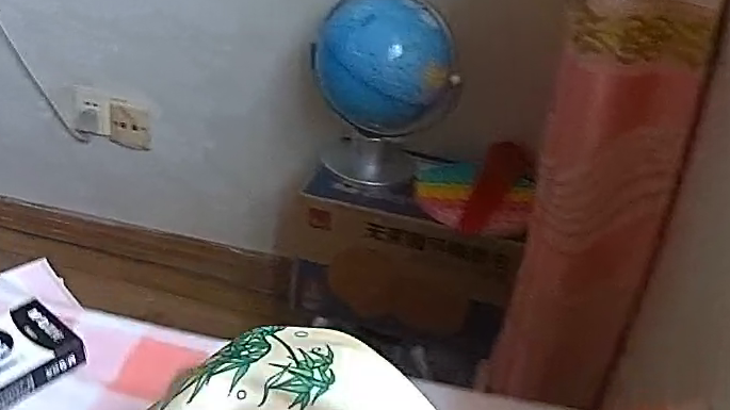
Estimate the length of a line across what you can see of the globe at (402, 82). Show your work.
True size ~ 18.9 cm
Edge pixels: (322, 93), (457, 76)
Size in pixels = sqrt((457 - 322)**2 + (93 - 76)**2) = 136 px
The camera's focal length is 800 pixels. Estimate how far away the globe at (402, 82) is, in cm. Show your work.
Depth = focal length * true size / size in pixels = 800 * 18.9 / 136 = 111.2 cm
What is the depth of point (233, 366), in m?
0.136
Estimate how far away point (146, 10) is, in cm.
127.9
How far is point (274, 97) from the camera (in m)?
1.312
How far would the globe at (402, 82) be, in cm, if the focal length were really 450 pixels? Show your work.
Depth = focal length * true size / size in pixels = 450 * 18.9 / 136 = 62.5 cm
